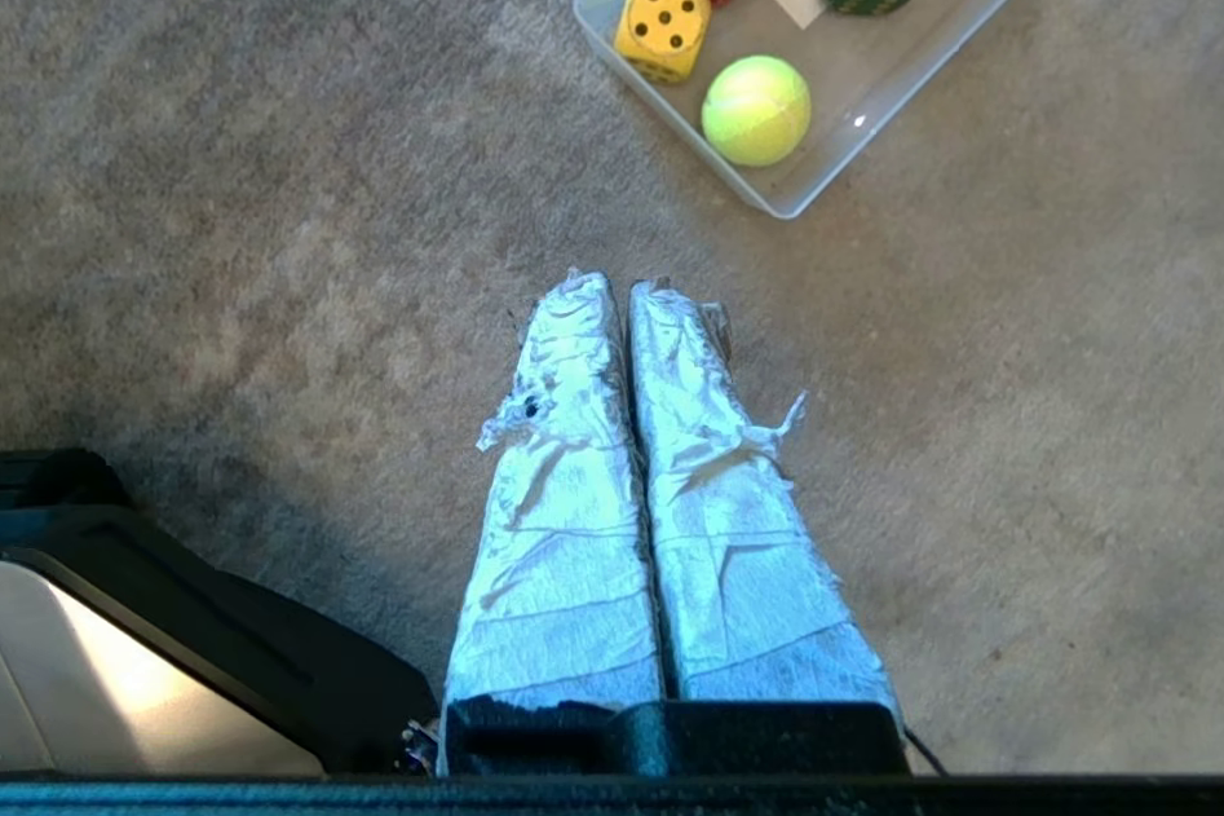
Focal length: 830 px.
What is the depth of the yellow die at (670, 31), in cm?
49.2
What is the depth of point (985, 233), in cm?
55.3
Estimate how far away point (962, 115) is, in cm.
54.5
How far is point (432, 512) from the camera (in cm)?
57.2
